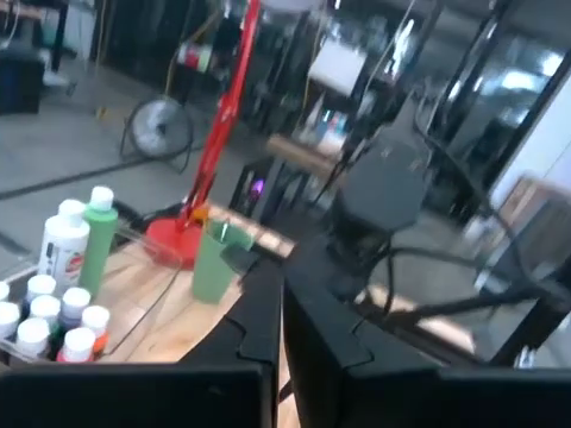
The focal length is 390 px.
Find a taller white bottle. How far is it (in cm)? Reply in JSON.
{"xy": [67, 227], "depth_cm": 45.1}
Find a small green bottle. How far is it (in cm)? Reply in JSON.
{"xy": [101, 215], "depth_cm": 50.6}
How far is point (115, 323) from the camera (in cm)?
53.7
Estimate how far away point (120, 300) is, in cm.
58.1
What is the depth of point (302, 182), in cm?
335.3
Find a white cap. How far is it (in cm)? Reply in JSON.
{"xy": [80, 338], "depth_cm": 36.4}
